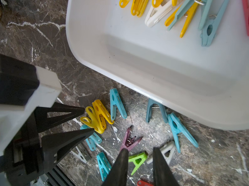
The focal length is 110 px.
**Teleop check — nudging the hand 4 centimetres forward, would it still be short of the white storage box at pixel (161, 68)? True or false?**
True

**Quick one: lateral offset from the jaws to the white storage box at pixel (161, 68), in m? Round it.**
0.03 metres to the right

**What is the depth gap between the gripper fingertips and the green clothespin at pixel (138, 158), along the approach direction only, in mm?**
63 millimetres

